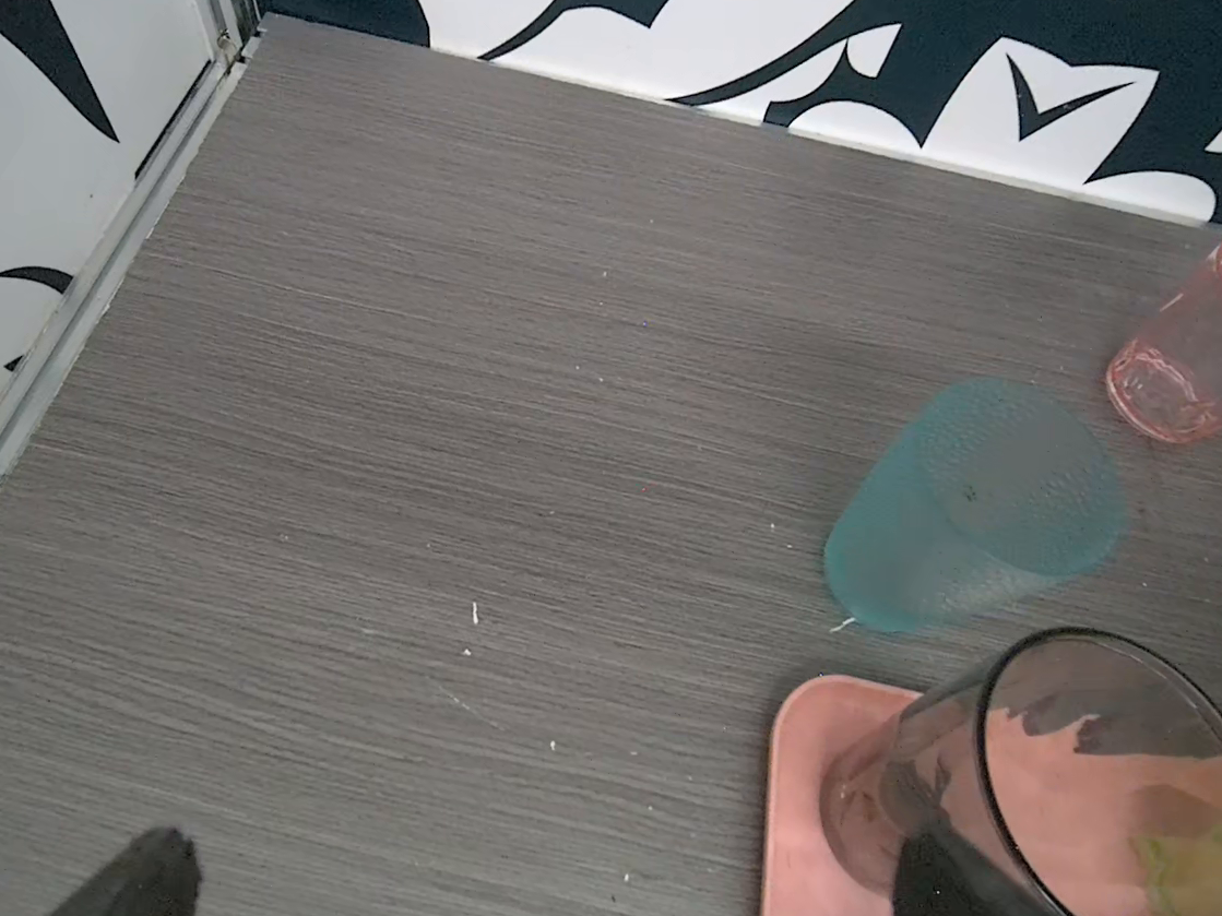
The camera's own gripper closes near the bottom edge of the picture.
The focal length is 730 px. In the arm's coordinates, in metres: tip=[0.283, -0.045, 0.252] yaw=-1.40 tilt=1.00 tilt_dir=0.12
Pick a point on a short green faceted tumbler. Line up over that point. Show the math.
Short green faceted tumbler: pixel (917, 568)
Going straight down, the gripper lands at: (484, 902)
Offset right in the image ≈ 0.174 m
Offset up in the image ≈ 0.111 m
Image right, in the arm's axes = (cos(yaw), sin(yaw)) = (cos(-1.40), sin(-1.40)) = (0.170, -0.985)
Image up, in the arm's axes = (-sin(yaw), cos(yaw)) = (0.985, 0.170)
Move = offset right * image right + offset up * image up = 0.174 * (0.170, -0.985) + 0.111 * (0.985, 0.170) = (0.139, -0.153) m
Target = tip + move = (0.283, -0.045) + (0.139, -0.153) = (0.422, -0.198) m
Length of the move = sqrt(0.139^2 + (-0.153)^2) = 0.207 m
Lined up before the move (within 0.02 m)? 0.207 >= 0.02, so no
